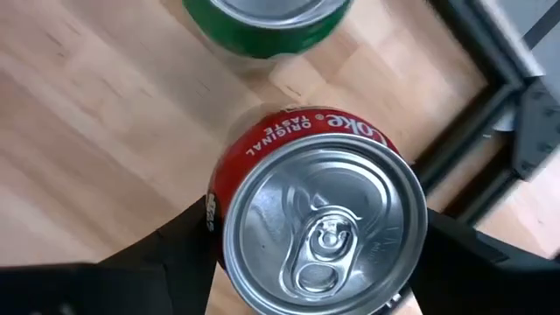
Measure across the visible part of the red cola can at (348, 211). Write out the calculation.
True size ≈ 6.3 cm
Opposite edges: (206, 211), (426, 211)
Apparent size = 426 - 206 = 220 px
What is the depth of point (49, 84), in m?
0.186
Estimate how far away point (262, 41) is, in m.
0.091
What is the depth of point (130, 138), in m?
0.201
